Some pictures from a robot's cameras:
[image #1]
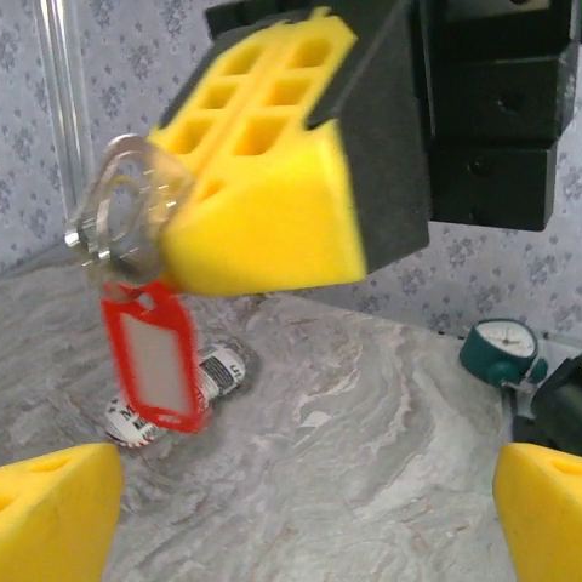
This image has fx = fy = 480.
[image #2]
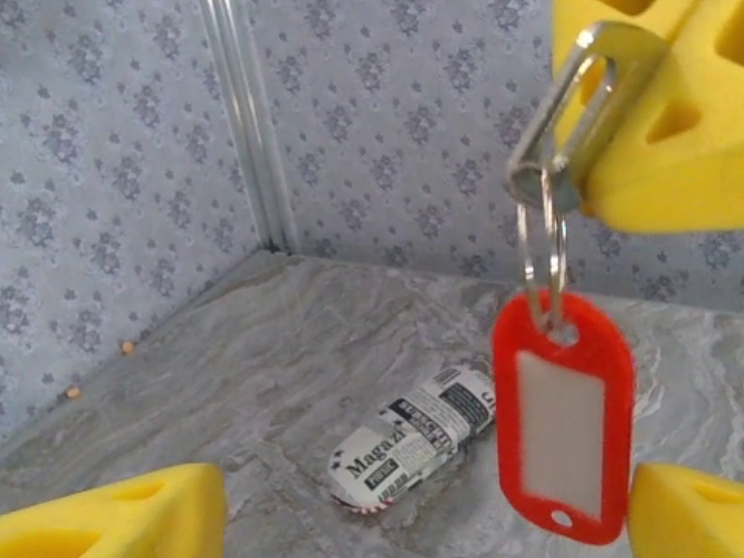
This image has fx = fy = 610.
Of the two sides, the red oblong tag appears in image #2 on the right.
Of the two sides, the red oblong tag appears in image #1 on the left.
